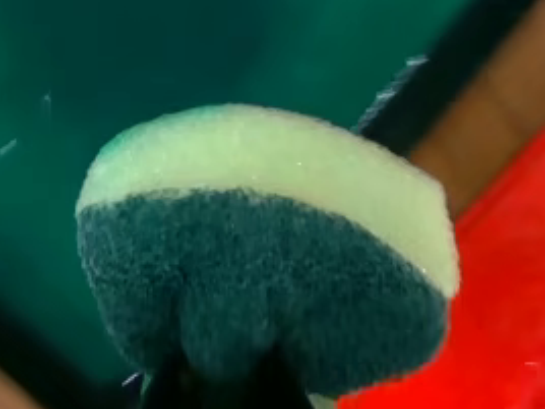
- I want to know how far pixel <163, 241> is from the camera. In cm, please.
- ~8.9 cm
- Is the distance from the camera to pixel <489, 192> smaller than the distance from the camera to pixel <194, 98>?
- no
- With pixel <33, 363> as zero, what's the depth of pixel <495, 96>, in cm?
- ~5.2 cm
